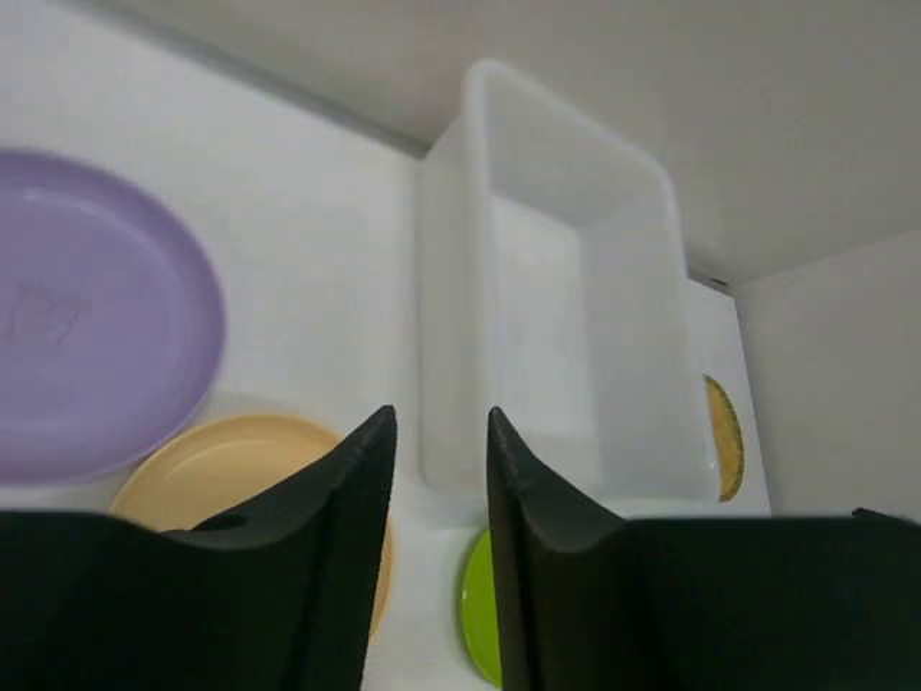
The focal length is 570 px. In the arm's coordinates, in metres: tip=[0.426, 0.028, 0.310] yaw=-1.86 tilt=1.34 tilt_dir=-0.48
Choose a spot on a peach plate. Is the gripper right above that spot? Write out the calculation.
Peach plate: pixel (218, 461)
Where the gripper would land: (173, 507)
Offset right in the image ≈ 0.022 m
Offset up in the image ≈ 0.033 m
Image right, in the arm's axes = (cos(yaw), sin(yaw)) = (cos(-1.86), sin(-1.86)) = (-0.285, -0.958)
Image up, in the arm's axes = (-sin(yaw), cos(yaw)) = (0.958, -0.285)
Move = offset right × image right + offset up × image up = 0.022 × (-0.285, -0.958) + 0.033 × (0.958, -0.285) = (0.025, -0.030) m
Target = tip + move = (0.426, 0.028) + (0.025, -0.030) = (0.451, -0.002) m
Length of the move = √(0.025² + (-0.030)²) = 0.039 m
Lined up (within 0.02 m)? 0.039 ≥ 0.02, so no
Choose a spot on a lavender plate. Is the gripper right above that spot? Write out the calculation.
Lavender plate: pixel (87, 362)
Where the gripper would land: (173, 507)
Offset right in the image ≈ -0.066 m
Offset up in the image ≈ 0.082 m
Image right, in the arm's axes = (cos(yaw), sin(yaw)) = (cos(-1.86), sin(-1.86)) = (-0.285, -0.958)
Image up, in the arm's axes = (-sin(yaw), cos(yaw)) = (0.958, -0.285)
Move = offset right × image right + offset up × image up = -0.066 × (-0.285, -0.958) + 0.082 × (0.958, -0.285) = (0.097, 0.040) m
Target = tip + move = (0.426, 0.028) + (0.097, 0.040) = (0.523, 0.068) m
Length of the move = √(0.097² + 0.040²) = 0.105 m
Lined up (within 0.02 m)? 0.105 ≥ 0.02, so no
